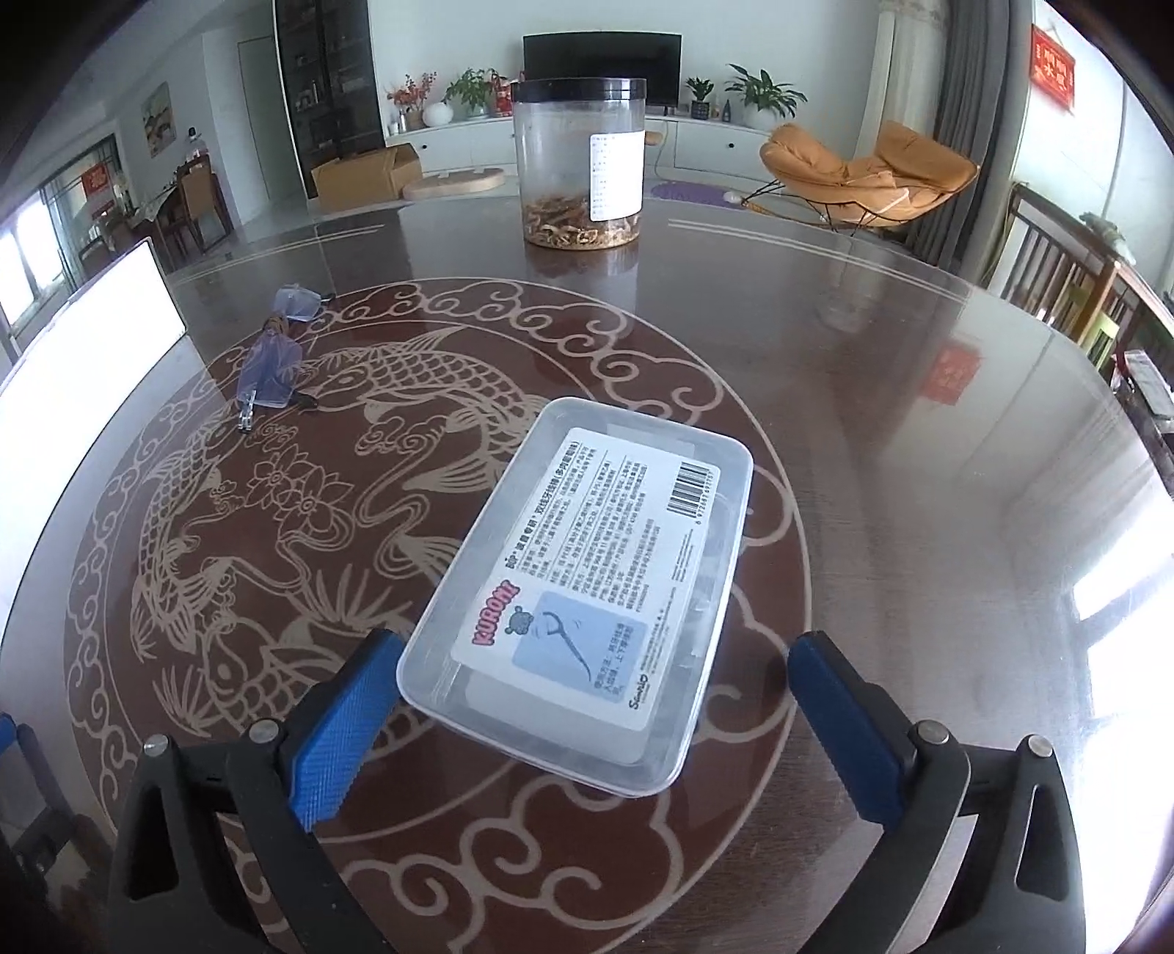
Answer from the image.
Edge to edge, the cartoon label at (577,614) spans 0.04 m.
Looking at the jar and the cartoon label at (577,614), the one further back is the jar.
